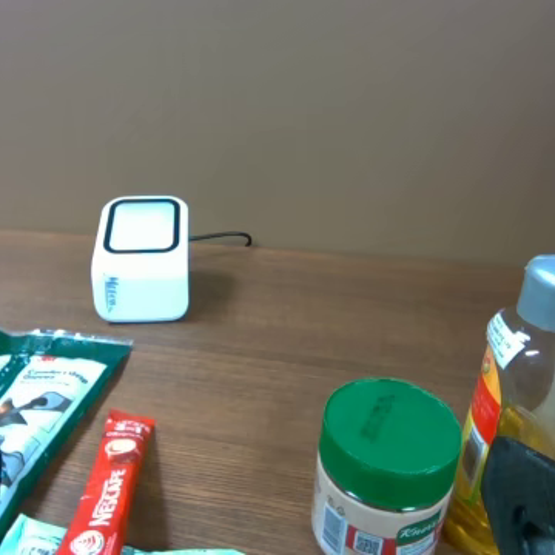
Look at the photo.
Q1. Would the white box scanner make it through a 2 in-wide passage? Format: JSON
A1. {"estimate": false}

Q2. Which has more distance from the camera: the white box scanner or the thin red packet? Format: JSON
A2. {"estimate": "white box scanner"}

